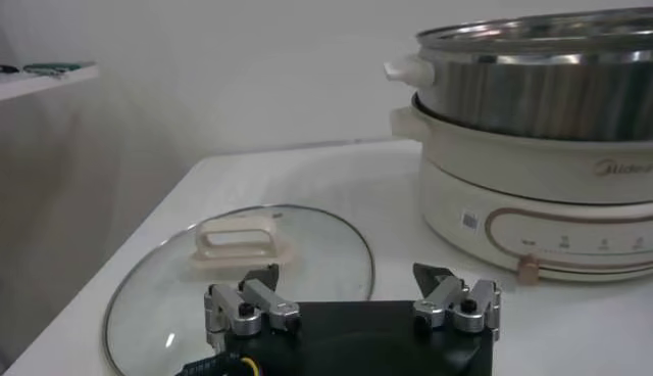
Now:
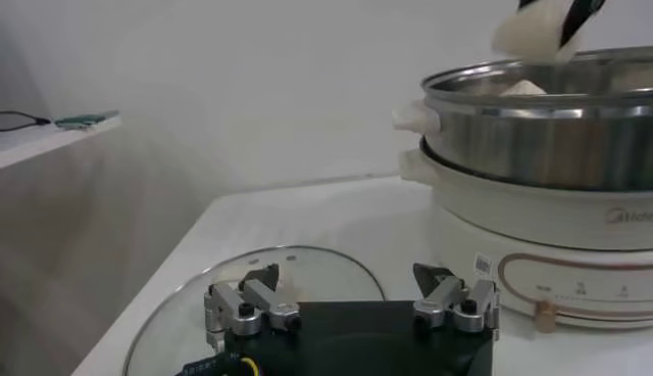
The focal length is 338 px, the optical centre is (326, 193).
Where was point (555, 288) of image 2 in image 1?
[540, 242]
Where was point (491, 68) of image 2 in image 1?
[487, 28]
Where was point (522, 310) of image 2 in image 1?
[507, 265]
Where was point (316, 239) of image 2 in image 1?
[303, 199]
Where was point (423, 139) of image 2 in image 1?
[416, 96]
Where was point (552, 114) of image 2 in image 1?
[549, 60]
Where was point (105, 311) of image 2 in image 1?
[87, 274]
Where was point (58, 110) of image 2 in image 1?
[29, 60]
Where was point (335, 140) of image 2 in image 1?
[324, 102]
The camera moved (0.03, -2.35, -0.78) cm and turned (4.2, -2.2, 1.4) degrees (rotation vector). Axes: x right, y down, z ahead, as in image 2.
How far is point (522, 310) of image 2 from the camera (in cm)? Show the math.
In image 1: (507, 265)
Lens distortion: small
Corrected for the turn = (507, 265) rotated by (-4.2, 2.2, -1.4) degrees = (530, 288)
Shift in y = 288 − 310 = -22 px
Pixels from centre = 288 − 193 = 95 px
Depth = (focal length × move down − pixels from centre × move ahead) ÷ shift = (338 × (-2.35) − 95 × (-0.78)) ÷ (-22) = (-794.3 − (-74.1)) ÷ (-22) = -720.2 ÷ (-22) = 32.7 cm
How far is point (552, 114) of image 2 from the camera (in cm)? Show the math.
In image 1: (549, 60)
Lens distortion: small
Corrected for the turn = (549, 60) rotated by (-4.2, 2.2, -1.4) degrees = (559, 79)
Shift in y = 79 − 114 = -35 px
Pixels from centre = 79 − 193 = -114 px
Depth = (focal length × move down − pixels from centre × move ahead) ÷ shift = (338 × (-2.35) − (-114) × (-0.78)) ÷ (-35) = (-794.3 − 88.92) ÷ (-35) = -883.22 ÷ (-35) = 25.2 cm
